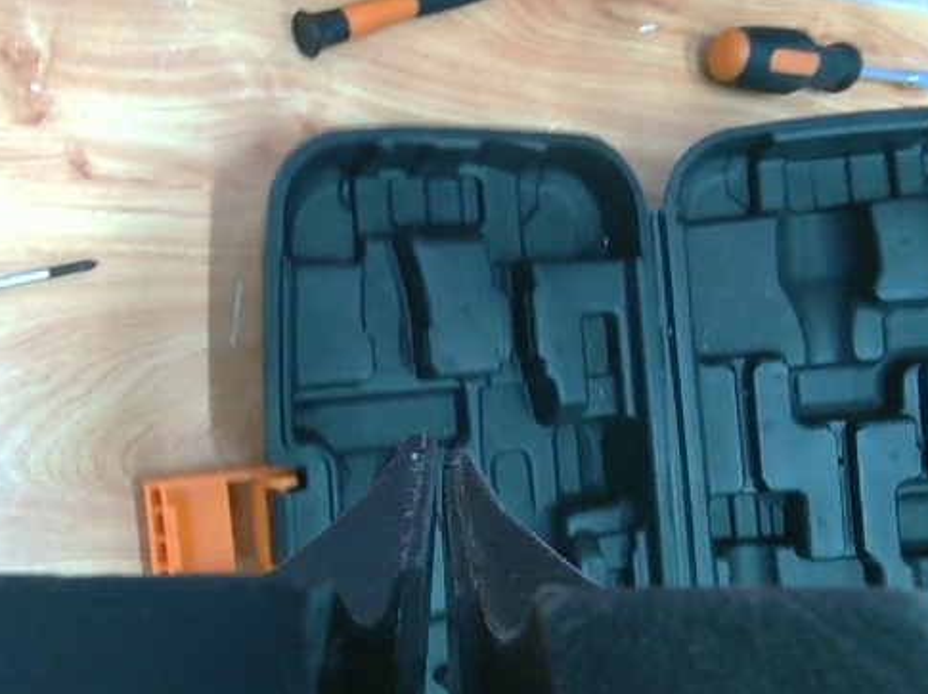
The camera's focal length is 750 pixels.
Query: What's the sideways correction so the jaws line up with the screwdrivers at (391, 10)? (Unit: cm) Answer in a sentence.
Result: Lining my fingers up with the screwdrivers at (391, 10) takes a sideways move of 2.2 cm left.
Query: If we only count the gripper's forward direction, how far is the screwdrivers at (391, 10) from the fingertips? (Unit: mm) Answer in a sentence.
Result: The remaining forward travel before the fingers are even with the screwdrivers at (391, 10) is 196 mm.
